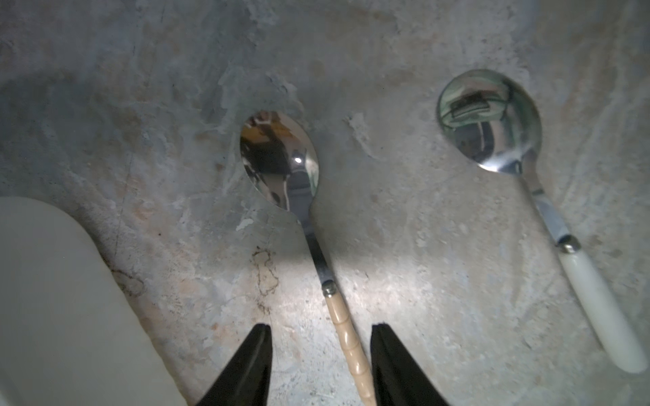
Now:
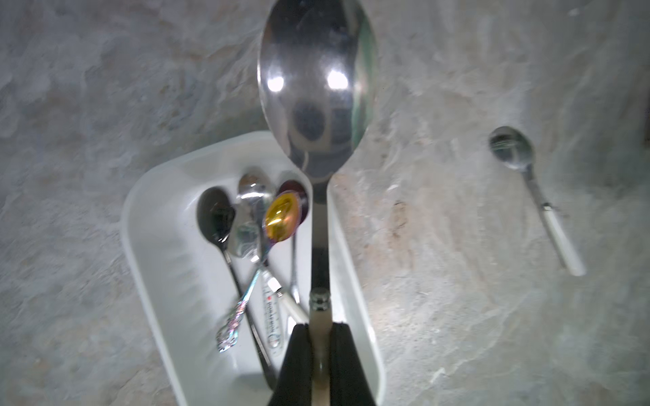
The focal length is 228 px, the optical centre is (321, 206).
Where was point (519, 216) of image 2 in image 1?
[506, 259]
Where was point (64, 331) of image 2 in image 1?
out of view
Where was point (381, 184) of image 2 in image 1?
[223, 220]
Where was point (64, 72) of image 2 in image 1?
out of view
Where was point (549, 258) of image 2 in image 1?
[568, 336]
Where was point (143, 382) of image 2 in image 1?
out of view
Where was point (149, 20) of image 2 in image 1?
out of view
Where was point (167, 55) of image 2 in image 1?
out of view
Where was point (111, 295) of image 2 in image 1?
out of view
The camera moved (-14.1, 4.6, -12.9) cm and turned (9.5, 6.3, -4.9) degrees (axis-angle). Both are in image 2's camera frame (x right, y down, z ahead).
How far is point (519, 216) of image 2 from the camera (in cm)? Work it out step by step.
Same point in image 1: (506, 259)
Lens distortion: small
Corrected for the turn = (506, 259) rotated by (-9.5, -6.3, 4.9) degrees = (470, 309)
Disparity in y = 309 − 216 = 93 px
Pixels from centre = 309 − 206 = 103 px
Depth = (focal length × move down − pixels from centre × move ahead) / disparity = (228 × 4.6 − 103 × (-12.9)) / 93 = (1048.8 − (-1328.7)) / 93 = 2377.5 / 93 = 25.6 cm
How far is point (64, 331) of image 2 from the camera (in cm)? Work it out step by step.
Same point in image 1: out of view, so can't triangulate
Estimated depth ≈ 23.7 cm
